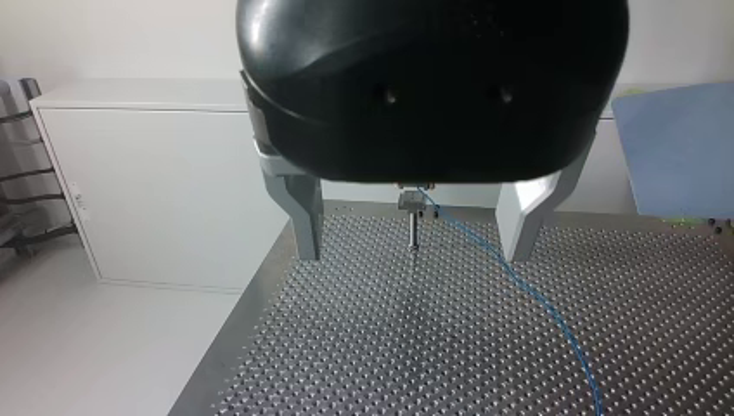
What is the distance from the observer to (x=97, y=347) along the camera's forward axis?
5.556ft

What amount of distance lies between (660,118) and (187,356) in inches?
58.01

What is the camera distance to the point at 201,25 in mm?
1655

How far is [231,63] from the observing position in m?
1.705

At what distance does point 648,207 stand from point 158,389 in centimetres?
136.9

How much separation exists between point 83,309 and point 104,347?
259mm

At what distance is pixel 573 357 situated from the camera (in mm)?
686

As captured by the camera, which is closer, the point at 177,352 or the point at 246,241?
the point at 177,352

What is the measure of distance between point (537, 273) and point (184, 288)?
4.848 ft

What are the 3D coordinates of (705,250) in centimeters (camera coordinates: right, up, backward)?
(55.6, -4.3, -88.3)

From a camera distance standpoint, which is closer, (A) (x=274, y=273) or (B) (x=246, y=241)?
(A) (x=274, y=273)

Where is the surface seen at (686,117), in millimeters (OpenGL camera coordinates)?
(736, 252, -1240)

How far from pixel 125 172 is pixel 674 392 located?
165.3 centimetres

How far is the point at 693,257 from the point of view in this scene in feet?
2.848

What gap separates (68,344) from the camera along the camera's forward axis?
171.7 centimetres

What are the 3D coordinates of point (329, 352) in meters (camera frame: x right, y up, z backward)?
(-0.058, -0.173, -0.710)

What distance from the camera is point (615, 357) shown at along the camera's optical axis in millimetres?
683

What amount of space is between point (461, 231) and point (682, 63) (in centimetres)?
89.8

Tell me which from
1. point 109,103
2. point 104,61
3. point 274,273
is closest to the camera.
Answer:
point 274,273

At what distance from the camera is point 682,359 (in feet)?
2.222

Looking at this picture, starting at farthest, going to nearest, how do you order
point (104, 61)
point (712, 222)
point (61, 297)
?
1. point (61, 297)
2. point (104, 61)
3. point (712, 222)

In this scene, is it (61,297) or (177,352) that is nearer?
(177,352)

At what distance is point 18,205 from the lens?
2.113 m
